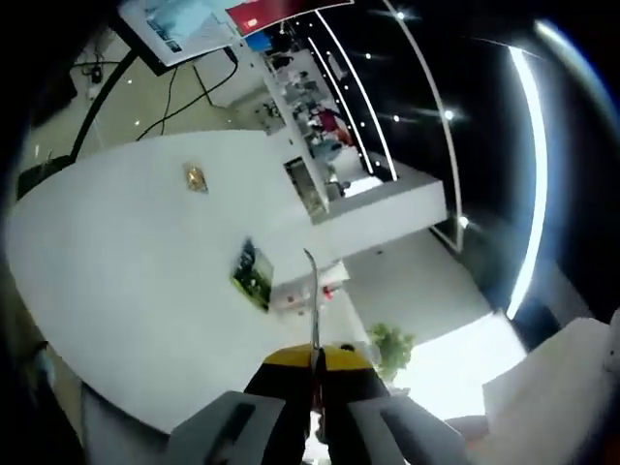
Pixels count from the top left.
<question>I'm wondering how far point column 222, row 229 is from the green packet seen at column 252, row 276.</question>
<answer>11.9 cm</answer>
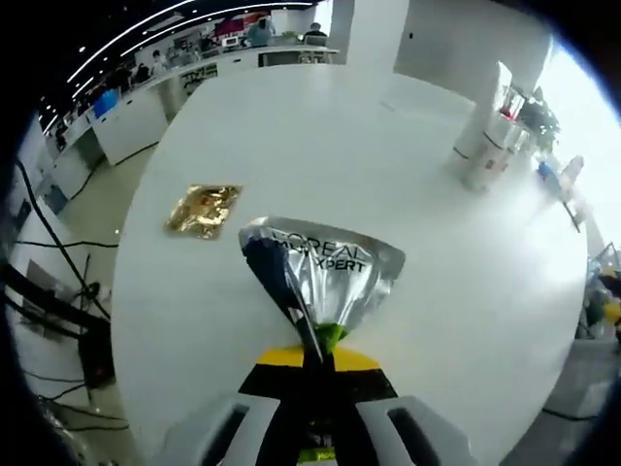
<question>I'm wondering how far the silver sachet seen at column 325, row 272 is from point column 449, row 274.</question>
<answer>12.4 cm</answer>
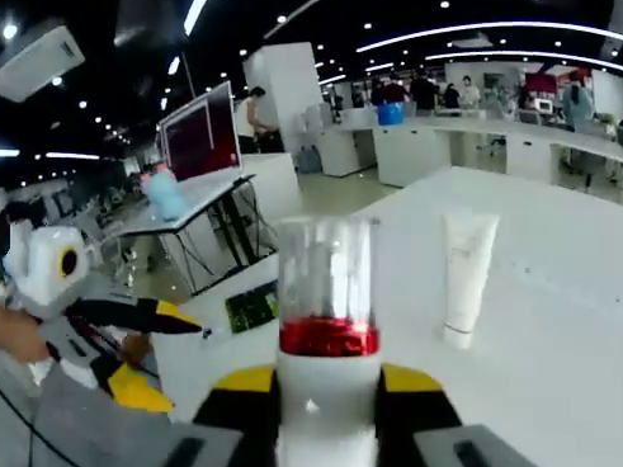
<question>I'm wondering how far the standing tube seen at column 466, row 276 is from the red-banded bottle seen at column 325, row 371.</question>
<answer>21.6 cm</answer>
